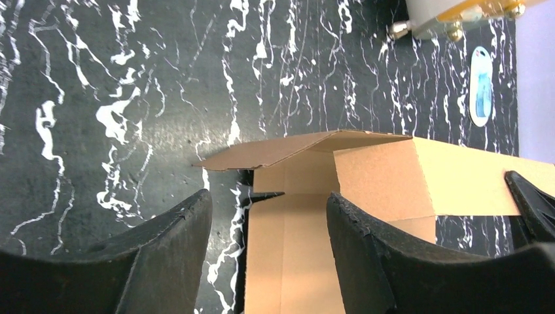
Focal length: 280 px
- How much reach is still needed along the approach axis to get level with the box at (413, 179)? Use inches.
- 1.3in
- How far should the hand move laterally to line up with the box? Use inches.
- right 3.9in
